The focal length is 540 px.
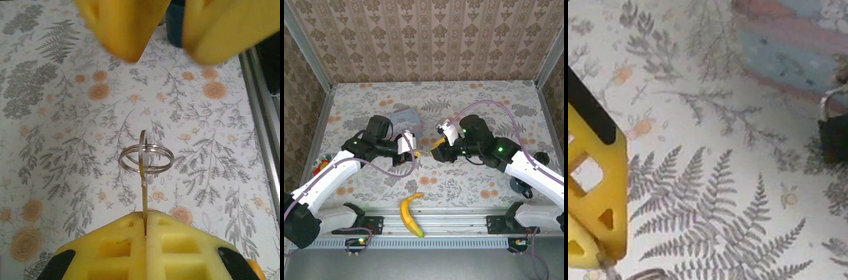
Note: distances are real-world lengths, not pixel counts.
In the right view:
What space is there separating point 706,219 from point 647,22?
0.196 m

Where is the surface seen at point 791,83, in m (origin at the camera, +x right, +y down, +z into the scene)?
(0.058, -0.040, 0.402)

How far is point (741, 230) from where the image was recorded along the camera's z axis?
14.41 inches

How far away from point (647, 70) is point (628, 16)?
68 millimetres

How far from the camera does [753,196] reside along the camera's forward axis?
37.8 cm

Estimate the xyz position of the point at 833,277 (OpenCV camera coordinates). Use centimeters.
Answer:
(7.4, 8.4, 34.3)

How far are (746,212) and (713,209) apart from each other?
0.022m

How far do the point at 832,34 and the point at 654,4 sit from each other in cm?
19.7

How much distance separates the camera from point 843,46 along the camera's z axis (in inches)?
13.26

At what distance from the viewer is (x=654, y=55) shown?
0.455 meters

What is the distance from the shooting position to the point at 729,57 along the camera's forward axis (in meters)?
0.440

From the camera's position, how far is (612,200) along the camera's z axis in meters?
0.144

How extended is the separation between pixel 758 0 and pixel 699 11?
0.114 meters

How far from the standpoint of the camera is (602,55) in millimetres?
466

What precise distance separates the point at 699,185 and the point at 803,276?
0.093m

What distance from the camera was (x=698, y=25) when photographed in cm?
46.4

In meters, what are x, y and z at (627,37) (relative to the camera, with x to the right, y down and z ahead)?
(-0.072, -0.091, 0.472)

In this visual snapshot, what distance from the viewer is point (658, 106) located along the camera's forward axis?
0.428 m
